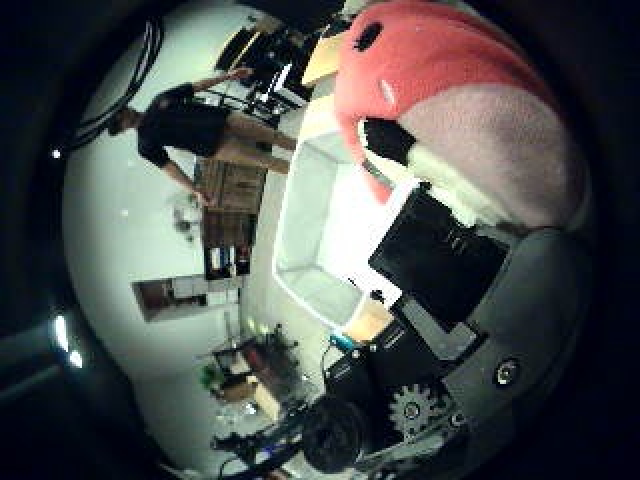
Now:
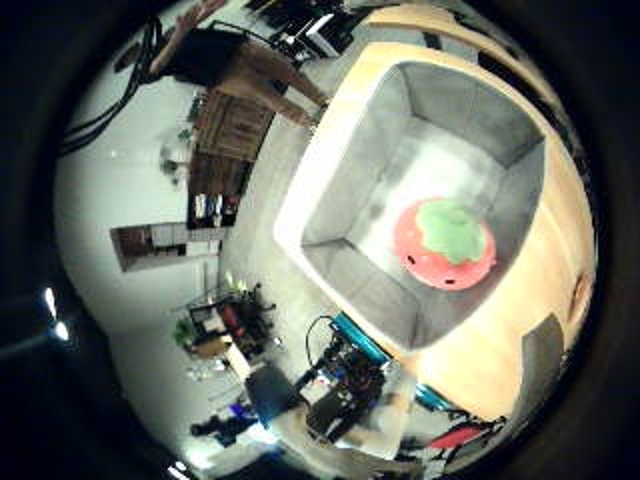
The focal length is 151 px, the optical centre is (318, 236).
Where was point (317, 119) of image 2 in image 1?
hidden
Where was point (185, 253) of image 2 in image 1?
[206, 302]
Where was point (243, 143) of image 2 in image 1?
[245, 198]
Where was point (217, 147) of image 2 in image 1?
[223, 204]
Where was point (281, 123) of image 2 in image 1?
[273, 176]
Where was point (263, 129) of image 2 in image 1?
[260, 183]
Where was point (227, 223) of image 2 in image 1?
[242, 271]
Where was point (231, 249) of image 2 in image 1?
[249, 295]
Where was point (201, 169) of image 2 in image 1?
[212, 225]
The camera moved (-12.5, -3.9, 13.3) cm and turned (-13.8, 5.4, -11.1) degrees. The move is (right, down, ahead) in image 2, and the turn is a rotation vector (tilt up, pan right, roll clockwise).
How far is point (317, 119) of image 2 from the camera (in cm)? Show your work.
Same point in image 1: hidden, so can't triangulate
Estimated depth ≈ 126.0 cm
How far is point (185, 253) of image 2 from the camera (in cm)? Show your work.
Same point in image 1: (206, 302)
Lens distortion: too large to triangulate
Estimated depth ≈ 233.0 cm
